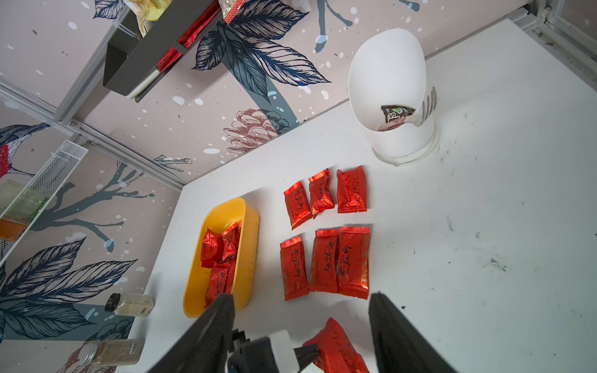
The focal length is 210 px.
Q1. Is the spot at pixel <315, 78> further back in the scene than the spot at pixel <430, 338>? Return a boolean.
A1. true

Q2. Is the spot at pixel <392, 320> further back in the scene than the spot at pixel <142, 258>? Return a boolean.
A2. false

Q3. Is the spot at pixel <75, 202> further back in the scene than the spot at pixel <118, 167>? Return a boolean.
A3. false

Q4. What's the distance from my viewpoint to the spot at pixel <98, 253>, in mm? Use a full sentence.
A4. The camera's distance to the spot at pixel <98, 253> comes out to 673 millimetres.

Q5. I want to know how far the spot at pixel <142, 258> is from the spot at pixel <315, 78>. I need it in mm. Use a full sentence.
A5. The straight-line distance between the spot at pixel <142, 258> and the spot at pixel <315, 78> is 833 millimetres.

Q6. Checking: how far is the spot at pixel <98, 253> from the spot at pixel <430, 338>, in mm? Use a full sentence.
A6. The real-world distance between the spot at pixel <98, 253> and the spot at pixel <430, 338> is approximately 912 millimetres.

